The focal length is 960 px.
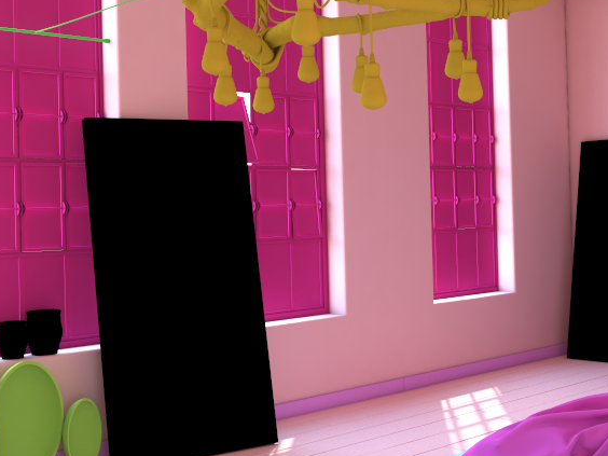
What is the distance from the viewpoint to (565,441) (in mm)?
4921

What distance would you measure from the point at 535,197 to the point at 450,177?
1112mm

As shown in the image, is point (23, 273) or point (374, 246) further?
point (374, 246)

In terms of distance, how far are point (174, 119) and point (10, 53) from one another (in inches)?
45.7

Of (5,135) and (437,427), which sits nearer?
(5,135)

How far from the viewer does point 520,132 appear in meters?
9.37

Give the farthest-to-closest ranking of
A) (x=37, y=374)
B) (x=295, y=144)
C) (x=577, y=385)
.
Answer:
(x=577, y=385) → (x=295, y=144) → (x=37, y=374)

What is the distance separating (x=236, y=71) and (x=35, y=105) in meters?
1.68

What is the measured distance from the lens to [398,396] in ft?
26.1

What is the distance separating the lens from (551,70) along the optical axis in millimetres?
9751

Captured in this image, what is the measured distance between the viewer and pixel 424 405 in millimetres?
7537

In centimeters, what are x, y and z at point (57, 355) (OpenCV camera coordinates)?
(-153, 79, 604)

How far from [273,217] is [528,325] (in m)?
3.30

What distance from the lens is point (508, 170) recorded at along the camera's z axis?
366 inches

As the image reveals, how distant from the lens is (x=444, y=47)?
29.3 feet

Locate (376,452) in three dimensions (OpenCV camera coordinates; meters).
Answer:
(0.47, 1.43, 6.16)

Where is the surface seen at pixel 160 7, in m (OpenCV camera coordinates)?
(-0.98, -1.52, 6.54)

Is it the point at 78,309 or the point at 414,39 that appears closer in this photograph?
the point at 78,309

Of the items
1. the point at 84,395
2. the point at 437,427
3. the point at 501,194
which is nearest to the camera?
the point at 84,395

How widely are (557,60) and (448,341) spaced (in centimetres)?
330

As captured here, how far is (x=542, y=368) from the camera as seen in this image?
357 inches

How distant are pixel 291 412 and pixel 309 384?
0.28 metres

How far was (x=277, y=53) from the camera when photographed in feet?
15.6
